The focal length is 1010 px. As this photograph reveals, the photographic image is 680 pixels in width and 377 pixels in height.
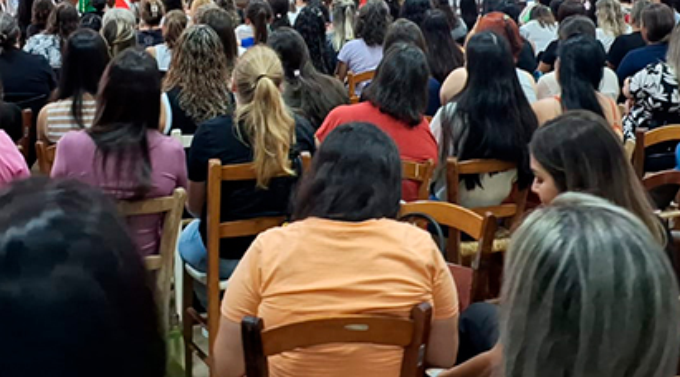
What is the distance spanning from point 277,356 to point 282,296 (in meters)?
0.15

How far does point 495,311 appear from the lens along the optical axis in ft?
8.22

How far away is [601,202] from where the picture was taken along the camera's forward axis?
4.64ft

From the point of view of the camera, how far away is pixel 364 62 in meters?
6.29

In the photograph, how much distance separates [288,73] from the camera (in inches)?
182

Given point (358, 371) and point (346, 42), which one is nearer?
point (358, 371)

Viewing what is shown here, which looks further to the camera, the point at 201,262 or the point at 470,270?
the point at 201,262

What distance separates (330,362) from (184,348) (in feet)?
5.00

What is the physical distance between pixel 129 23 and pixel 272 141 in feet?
8.99

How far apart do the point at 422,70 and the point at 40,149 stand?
1352 millimetres

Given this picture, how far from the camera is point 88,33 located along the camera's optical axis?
414cm

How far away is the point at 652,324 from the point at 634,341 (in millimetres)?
32

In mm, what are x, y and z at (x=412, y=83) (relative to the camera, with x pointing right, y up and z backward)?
(261, 376, -3598)

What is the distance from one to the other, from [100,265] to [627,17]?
27.4 feet

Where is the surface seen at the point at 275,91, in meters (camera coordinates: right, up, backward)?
(-0.21, 0.32, -3.32)

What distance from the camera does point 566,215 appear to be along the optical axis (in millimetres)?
1292

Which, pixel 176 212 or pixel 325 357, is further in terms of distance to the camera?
pixel 176 212

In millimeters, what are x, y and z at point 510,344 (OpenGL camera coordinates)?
(215, -197, -1277)

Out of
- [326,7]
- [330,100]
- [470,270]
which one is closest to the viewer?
[470,270]

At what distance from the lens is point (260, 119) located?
10.8ft

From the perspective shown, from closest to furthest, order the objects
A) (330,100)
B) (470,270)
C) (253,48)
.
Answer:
(470,270) → (253,48) → (330,100)

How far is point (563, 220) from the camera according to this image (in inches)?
50.3

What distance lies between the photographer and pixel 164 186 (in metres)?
3.35
